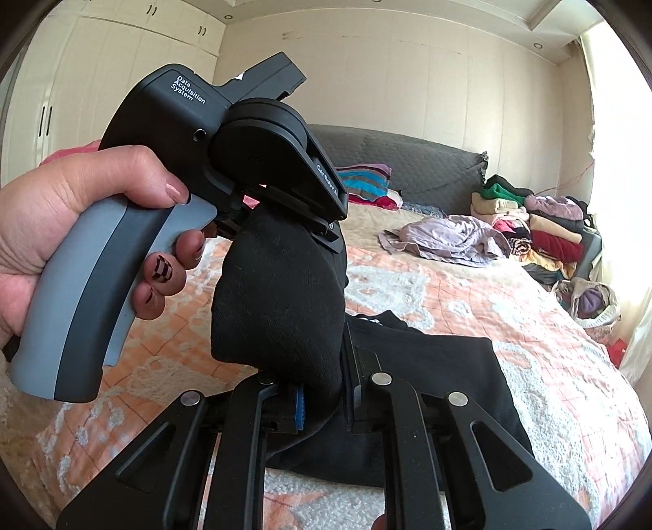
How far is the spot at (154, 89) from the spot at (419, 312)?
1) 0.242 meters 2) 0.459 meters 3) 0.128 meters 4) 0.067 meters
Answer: 2)
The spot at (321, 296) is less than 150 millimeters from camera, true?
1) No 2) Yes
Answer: 2)
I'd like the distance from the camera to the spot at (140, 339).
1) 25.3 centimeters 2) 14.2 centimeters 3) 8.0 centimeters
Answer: 1)
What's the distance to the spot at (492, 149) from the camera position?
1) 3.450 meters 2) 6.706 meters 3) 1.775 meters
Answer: 3)
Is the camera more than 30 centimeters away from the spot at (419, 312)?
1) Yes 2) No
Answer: 1)
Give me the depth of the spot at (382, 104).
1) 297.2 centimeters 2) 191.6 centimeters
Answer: 2)
